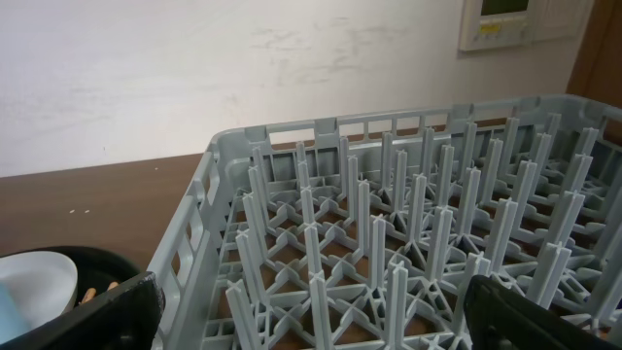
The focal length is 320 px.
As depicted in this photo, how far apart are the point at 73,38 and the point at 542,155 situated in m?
0.705

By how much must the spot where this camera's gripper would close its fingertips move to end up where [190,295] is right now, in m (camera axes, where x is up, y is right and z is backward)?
(-0.059, -0.091, -0.148)

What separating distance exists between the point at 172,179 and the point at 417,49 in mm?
491

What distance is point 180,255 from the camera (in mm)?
247

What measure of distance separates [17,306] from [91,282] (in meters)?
0.065

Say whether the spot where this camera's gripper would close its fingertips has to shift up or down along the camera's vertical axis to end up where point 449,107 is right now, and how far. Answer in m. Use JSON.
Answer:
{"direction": "up", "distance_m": 0.126}

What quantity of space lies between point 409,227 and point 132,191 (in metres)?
0.440

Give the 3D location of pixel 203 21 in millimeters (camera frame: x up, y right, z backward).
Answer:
(250, -172, -516)

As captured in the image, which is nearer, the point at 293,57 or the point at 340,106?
the point at 293,57

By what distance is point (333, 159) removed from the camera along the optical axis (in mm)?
453

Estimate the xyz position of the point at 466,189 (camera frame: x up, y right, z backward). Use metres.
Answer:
(-0.015, 0.160, -0.318)

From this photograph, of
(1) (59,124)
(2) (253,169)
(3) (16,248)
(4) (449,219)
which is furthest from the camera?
(1) (59,124)

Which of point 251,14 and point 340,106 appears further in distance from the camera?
point 340,106

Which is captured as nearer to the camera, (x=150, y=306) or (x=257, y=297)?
(x=150, y=306)

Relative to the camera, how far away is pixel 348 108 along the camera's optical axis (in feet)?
2.004

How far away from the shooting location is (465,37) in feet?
1.813

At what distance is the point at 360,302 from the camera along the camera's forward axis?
10.63 inches

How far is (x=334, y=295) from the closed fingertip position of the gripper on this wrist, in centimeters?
20.2

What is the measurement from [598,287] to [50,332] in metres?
0.334

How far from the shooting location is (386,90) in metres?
0.600

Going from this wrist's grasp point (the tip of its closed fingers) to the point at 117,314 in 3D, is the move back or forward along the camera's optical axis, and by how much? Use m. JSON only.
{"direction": "back", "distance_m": 0.019}

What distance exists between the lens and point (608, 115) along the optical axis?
0.366 metres

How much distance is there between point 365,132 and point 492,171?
0.541ft

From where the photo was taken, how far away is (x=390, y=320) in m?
0.221

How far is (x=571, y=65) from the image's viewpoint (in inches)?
23.74

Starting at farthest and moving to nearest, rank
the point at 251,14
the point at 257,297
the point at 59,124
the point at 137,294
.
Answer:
1. the point at 59,124
2. the point at 251,14
3. the point at 257,297
4. the point at 137,294

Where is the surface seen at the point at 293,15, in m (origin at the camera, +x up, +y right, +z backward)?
(0.264, -0.025, -0.522)
